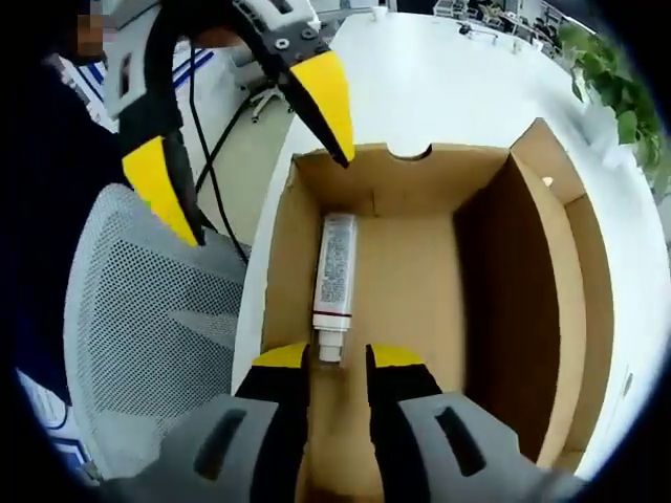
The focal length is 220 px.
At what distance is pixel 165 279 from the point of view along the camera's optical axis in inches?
6.19

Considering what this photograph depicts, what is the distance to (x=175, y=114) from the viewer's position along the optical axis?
6.6 centimetres

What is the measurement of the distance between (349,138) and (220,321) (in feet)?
0.72

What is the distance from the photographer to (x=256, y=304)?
0.644ft

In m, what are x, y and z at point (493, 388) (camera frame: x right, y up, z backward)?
(0.117, -0.105, -0.108)

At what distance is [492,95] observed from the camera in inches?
10.03

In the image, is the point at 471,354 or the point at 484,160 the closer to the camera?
the point at 484,160

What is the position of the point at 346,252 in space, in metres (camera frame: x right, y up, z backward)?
(0.008, -0.003, -0.166)

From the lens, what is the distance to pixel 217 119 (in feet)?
4.65

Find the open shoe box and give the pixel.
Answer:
[524,314]

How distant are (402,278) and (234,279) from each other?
0.17 meters

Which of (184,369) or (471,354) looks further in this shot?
(184,369)

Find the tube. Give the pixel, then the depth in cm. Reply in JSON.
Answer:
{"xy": [336, 275], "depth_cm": 15.9}

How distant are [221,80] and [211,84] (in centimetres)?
13.6

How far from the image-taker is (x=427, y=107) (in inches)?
10.12

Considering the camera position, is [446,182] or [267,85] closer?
[446,182]

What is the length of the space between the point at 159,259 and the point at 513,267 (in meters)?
0.28

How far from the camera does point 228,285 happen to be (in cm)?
21.4

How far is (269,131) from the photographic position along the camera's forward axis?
4.862 feet
